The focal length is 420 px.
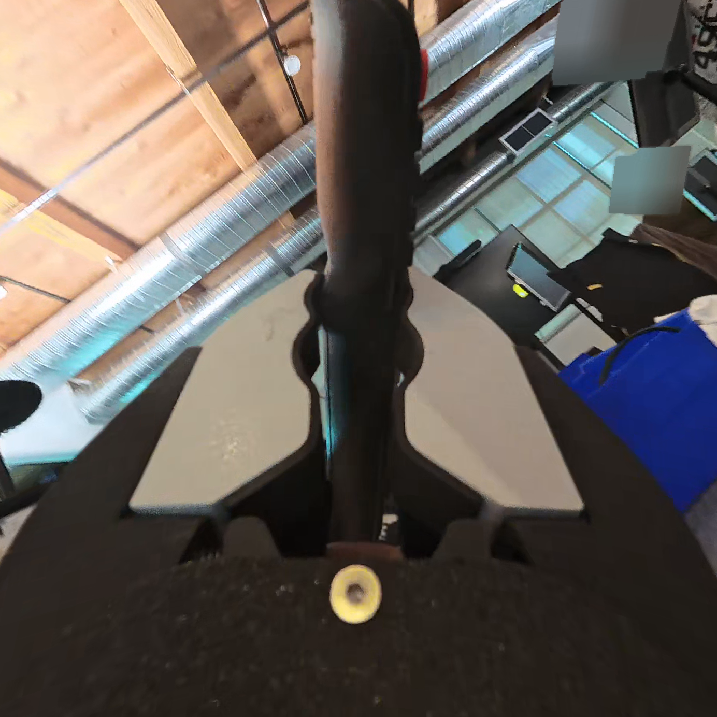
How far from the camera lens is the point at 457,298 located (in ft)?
0.36

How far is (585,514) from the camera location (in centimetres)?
6.5

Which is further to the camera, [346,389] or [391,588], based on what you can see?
[346,389]

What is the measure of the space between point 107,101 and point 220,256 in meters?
1.20

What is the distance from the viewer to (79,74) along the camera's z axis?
212.9cm

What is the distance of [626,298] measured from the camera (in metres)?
1.48

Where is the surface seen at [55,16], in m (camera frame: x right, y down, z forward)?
(-1.508, -1.704, 1.860)

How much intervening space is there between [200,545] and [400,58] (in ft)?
0.29

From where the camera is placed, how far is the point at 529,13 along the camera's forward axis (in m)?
3.06

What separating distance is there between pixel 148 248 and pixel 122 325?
634 millimetres

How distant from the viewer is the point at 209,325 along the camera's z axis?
3755 millimetres

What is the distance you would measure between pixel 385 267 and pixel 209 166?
3.64 meters

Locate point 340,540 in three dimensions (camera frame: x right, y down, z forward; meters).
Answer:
(-0.006, 0.059, 0.150)

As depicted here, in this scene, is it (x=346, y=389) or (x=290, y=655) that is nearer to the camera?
(x=290, y=655)

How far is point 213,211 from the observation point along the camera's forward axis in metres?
2.90

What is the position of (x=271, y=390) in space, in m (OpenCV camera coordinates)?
(-0.017, 0.005, 0.083)

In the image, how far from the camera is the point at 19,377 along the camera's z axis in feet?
9.81

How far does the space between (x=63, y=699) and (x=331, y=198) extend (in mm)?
87

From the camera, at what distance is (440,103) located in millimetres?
3934
